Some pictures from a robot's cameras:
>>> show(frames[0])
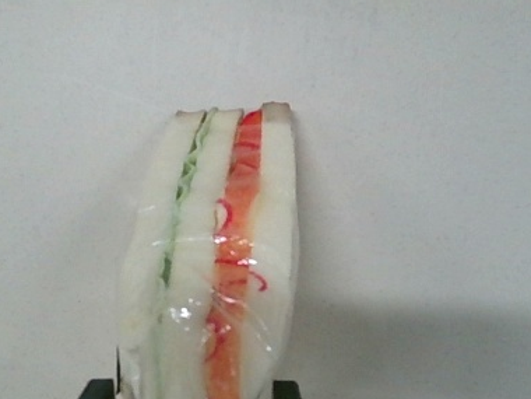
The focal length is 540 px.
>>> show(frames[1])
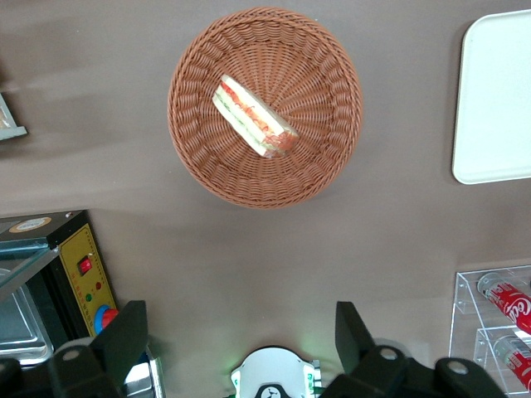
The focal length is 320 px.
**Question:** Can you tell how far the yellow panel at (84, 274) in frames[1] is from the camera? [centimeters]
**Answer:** 57.4

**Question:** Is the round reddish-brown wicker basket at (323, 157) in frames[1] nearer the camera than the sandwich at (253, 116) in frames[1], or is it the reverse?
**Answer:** sandwich

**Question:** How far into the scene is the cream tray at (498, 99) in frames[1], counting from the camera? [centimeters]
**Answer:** 52.5

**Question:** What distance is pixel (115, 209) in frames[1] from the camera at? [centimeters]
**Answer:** 60.1

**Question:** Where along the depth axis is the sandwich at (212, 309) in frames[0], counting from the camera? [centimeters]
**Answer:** 13.9

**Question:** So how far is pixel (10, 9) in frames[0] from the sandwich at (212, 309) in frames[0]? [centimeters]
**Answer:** 16.4

